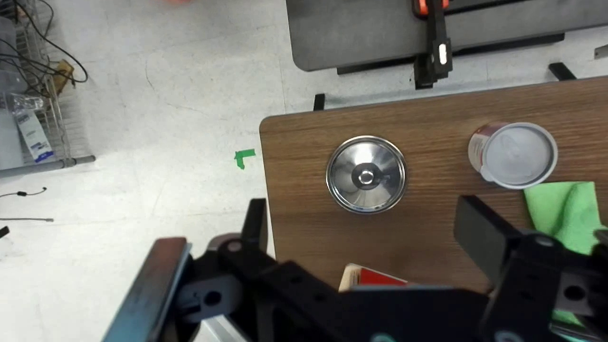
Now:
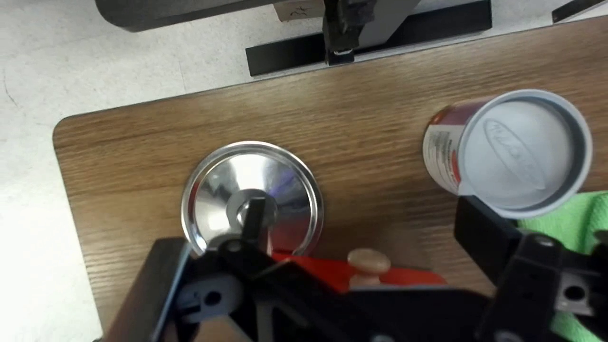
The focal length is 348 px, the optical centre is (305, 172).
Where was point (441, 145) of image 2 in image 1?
[477, 145]
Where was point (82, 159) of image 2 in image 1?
[273, 139]
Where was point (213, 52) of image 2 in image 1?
hidden
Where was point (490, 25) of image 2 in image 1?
[559, 39]
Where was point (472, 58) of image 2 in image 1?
[506, 98]
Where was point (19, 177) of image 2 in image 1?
[149, 144]
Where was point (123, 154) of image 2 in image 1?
[296, 138]
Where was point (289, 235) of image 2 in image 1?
[386, 191]
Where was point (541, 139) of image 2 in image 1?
[530, 149]
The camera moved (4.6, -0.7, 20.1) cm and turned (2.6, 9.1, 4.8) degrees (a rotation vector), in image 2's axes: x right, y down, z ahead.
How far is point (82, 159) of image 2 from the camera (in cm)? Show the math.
Same point in image 1: (273, 139)
Lens distortion: small
With the camera's turn undone = (273, 139) rotated by (-2.6, -9.1, -4.8) degrees = (214, 159)
Shift in x = 214 − 82 = 132 px
Pixels from centre = 214 − 305 = -91 px
Depth = (focal length × move right − pixels from centre × move ahead) / shift = (348 × 4.6 − (-91) × 20.1) / 132 = (1600.8 − (-1829.1)) / 132 = 3429.9 / 132 = 26.0 cm
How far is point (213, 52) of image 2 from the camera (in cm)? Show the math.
Same point in image 1: hidden, so can't triangulate
Depth ≈ 100.4 cm
